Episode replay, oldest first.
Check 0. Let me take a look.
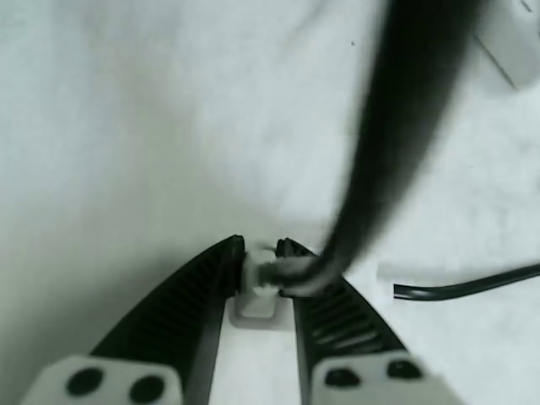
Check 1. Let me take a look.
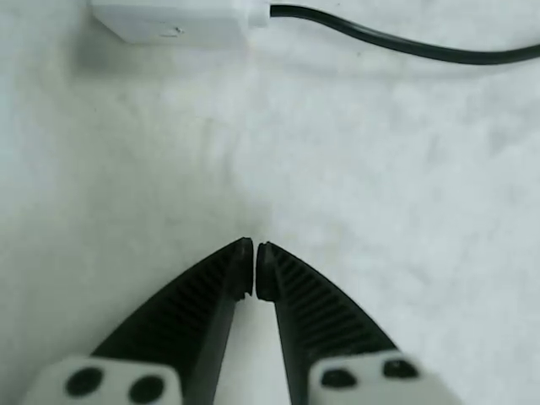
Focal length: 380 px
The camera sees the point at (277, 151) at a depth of 13cm.
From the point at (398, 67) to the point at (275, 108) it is 5cm.
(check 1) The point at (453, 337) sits 13cm from the camera.
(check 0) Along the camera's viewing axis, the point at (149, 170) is 14cm out.
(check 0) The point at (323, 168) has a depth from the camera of 15cm.
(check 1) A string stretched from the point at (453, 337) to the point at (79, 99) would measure 15cm.
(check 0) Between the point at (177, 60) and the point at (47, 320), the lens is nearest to the point at (47, 320).
